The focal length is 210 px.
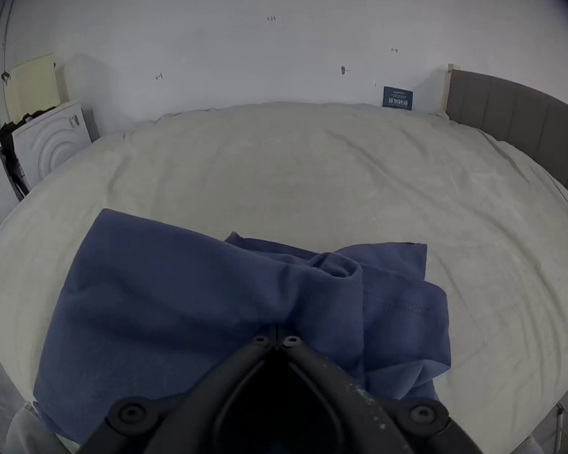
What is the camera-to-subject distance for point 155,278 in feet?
0.327

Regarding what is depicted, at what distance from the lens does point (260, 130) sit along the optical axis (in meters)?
0.438

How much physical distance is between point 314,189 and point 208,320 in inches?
7.09

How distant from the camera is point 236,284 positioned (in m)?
0.104

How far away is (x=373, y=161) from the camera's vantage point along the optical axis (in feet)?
0.963

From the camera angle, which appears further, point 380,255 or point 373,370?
point 380,255

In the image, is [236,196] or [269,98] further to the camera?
[269,98]

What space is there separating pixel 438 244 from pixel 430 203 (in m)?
0.070

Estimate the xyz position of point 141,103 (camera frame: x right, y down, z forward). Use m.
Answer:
(-0.850, -0.754, 0.931)

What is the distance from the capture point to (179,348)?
9.3cm

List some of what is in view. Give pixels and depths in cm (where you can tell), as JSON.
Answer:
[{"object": "grey padded headboard", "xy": [548, 135]}, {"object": "shirt", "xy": [164, 295], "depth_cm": 9.9}]

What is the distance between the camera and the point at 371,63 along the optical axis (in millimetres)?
794

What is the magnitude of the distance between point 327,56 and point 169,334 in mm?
1175

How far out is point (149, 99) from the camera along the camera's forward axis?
922mm

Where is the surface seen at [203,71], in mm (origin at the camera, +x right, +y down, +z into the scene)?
(-416, -818, 852)

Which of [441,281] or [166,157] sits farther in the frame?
[166,157]

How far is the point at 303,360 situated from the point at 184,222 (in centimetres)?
17.6

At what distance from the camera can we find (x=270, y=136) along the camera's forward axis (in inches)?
15.57
